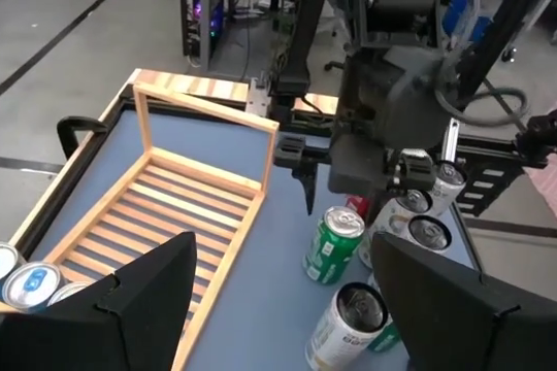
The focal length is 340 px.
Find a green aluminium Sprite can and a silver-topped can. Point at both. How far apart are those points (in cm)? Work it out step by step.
Green aluminium Sprite can: at (340, 226), depth ≈ 44.9 cm
Silver-topped can: at (34, 282), depth ≈ 30.9 cm
Offset across the image ≈ 32.4 cm
Depth offset = 44.9 − 30.9 = 14.0 cm
Straight-line distance = √(offset across the image² + depth offset²) = √(32.4² + 14.0²) = 35.3 cm
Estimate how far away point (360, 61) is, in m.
0.320
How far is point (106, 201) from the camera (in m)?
0.576
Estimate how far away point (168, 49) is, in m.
2.923
